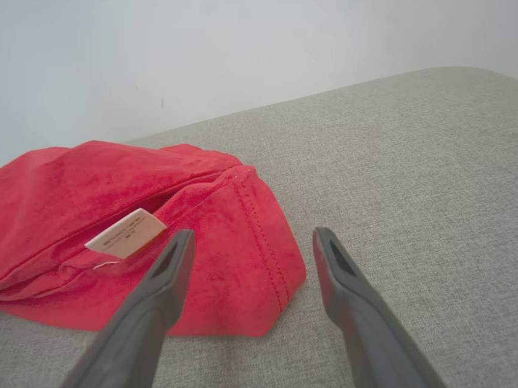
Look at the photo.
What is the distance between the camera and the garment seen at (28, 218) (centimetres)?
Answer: Close to 17.0 centimetres.
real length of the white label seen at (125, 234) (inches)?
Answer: Roughly 1.3 inches at its longest.
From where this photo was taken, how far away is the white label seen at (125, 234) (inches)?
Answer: The camera is 5.8 inches from the white label seen at (125, 234).
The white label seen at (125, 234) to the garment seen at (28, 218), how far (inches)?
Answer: It's about 2.9 inches.
